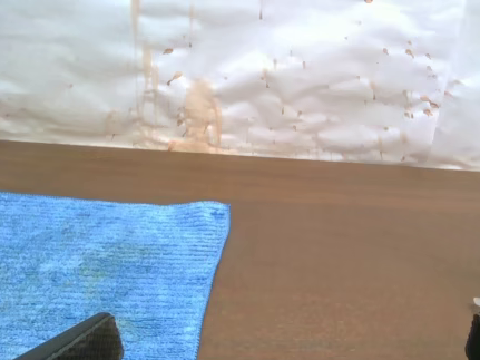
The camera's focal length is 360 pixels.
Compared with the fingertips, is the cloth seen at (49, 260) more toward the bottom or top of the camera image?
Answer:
top
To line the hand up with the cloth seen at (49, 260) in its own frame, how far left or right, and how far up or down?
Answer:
24.8 cm to the left, 13.6 cm down
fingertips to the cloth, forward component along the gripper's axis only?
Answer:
20.6 cm
